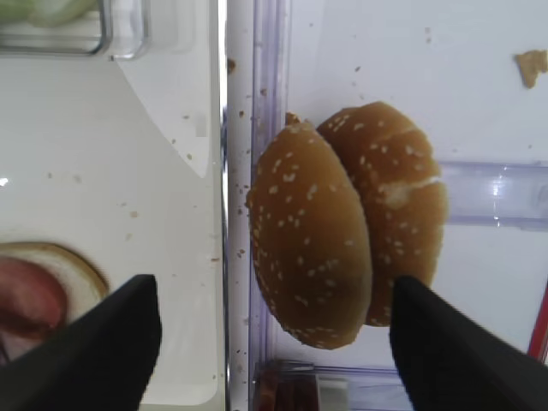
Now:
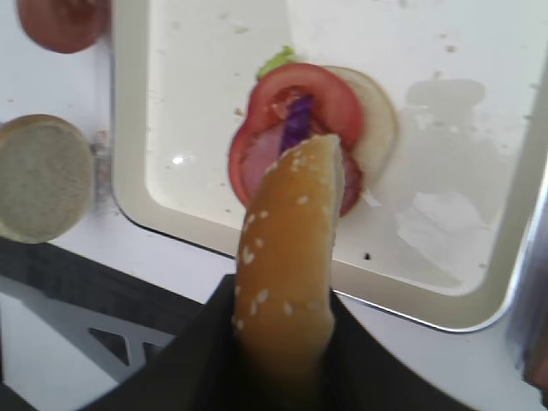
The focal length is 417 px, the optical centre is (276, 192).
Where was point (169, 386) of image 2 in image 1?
on the gripper
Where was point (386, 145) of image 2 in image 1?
hidden
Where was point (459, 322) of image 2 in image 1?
out of view
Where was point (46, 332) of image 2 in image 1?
out of view
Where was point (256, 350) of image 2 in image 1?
on the gripper
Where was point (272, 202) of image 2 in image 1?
moved
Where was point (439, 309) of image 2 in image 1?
out of view
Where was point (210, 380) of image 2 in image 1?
on the gripper
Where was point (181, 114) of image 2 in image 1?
out of view
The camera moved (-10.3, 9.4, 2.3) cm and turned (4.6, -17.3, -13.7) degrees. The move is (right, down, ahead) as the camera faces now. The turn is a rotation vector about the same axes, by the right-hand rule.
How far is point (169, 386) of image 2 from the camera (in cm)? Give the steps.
Match in image 1: it moves with the camera, so can't triangulate
Estimated depth ≈ 6.7 cm
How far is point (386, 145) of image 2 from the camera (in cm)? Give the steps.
Match in image 1: hidden, so can't triangulate
Estimated depth ≈ 23.0 cm
